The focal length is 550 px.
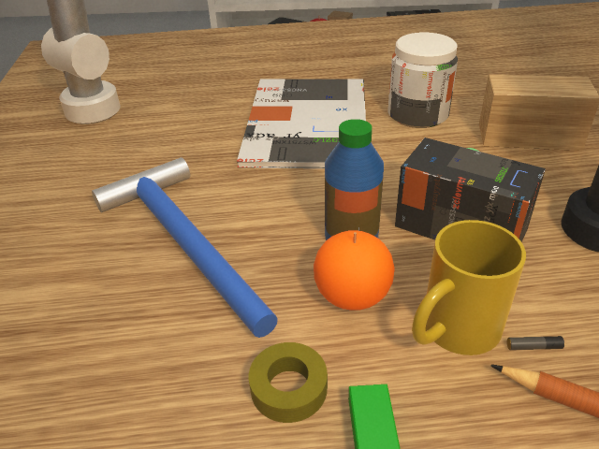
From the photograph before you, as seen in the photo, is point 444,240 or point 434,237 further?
point 434,237

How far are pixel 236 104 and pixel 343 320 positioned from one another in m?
0.442

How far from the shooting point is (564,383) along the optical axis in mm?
416

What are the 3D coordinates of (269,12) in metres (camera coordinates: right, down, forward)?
(-0.096, -0.670, 1.747)

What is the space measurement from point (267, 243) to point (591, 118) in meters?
0.422

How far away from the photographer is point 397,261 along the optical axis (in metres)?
0.550

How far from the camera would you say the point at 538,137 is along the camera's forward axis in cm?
68.9

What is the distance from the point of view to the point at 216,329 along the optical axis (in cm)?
49.0

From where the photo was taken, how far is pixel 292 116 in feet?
2.518

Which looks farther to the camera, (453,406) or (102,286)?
(102,286)

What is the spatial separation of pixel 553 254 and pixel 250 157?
0.362m

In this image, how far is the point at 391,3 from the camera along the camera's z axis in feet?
4.677

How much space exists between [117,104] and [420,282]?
1.721 ft

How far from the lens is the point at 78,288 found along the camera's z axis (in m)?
0.535

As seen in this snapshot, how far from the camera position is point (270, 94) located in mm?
821

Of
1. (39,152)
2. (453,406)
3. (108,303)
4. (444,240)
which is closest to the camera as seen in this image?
(453,406)

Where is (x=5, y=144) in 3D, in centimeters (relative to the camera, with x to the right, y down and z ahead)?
(-40.1, -10.9, 75.3)

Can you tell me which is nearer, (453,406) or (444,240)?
(453,406)

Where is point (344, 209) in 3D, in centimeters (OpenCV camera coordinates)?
(4.3, -1.5, 52.6)

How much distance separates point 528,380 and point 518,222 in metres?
0.149

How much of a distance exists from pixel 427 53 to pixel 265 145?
232 millimetres

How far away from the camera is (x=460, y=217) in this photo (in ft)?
1.767

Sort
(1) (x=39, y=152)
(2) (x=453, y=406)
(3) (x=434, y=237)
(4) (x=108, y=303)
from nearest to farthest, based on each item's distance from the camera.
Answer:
(2) (x=453, y=406) < (4) (x=108, y=303) < (3) (x=434, y=237) < (1) (x=39, y=152)
